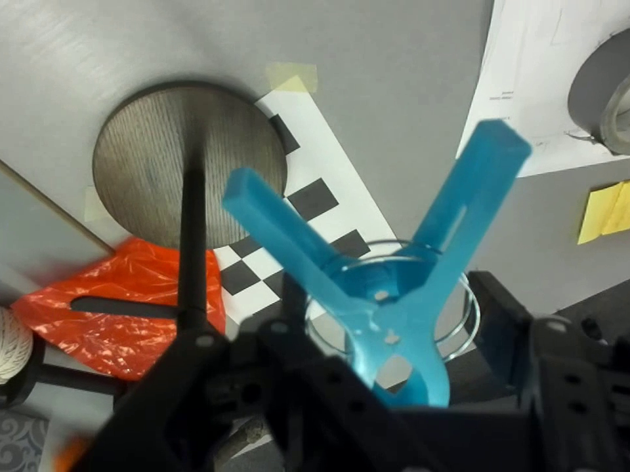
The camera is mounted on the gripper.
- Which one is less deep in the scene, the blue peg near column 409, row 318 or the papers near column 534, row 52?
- the blue peg
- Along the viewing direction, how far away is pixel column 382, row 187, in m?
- 0.482m
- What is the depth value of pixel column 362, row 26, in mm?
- 378mm
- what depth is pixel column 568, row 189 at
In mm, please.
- 533mm
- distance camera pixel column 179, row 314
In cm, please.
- 29.0cm
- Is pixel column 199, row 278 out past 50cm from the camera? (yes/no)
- no
